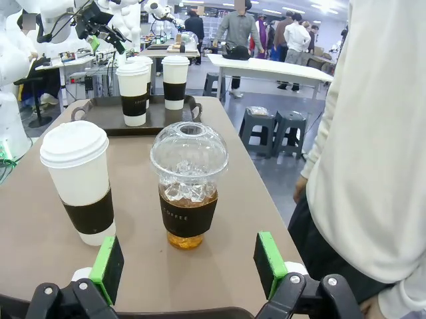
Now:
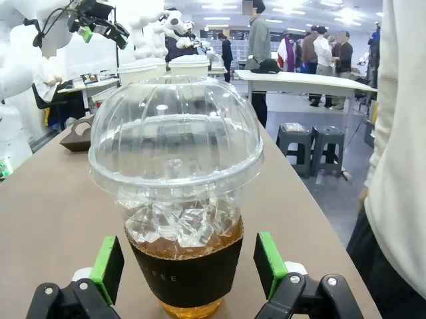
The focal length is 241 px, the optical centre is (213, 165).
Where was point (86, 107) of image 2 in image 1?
[62, 84]
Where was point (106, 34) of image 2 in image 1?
[107, 39]
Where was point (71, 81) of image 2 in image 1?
[49, 58]
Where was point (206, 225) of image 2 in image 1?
[202, 192]
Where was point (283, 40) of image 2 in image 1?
[257, 22]
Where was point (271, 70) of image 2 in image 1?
[241, 56]
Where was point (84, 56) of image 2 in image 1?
hidden
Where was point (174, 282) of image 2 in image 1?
[185, 220]
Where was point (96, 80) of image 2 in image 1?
[74, 58]
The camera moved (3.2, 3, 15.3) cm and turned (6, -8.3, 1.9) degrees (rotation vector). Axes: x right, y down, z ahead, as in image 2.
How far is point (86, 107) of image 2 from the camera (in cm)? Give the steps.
In image 1: (62, 84)
Lens distortion: too large to triangulate
Depth by eye ≈ 213.7 cm
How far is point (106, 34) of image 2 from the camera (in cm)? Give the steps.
In image 1: (107, 39)
Lens distortion: too large to triangulate
Depth by eye ≈ 45.3 cm
